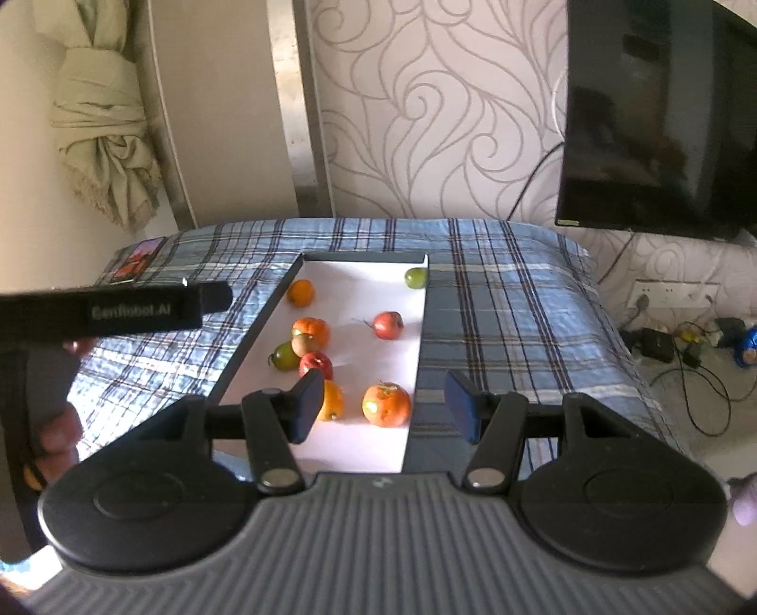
Given the location of the white tray located at (369,289), the move that brings the wall socket located at (672,294) there in camera terms is 0.79 m to the left, 0.01 m up and 0.27 m back.
the depth move for the orange-red fruit located at (387,405) to reach the wall socket, relative to the camera, is farther
To place the wall socket at the orange-red fruit located at (387,405), the robot would have to move it horizontally to the left in the image.
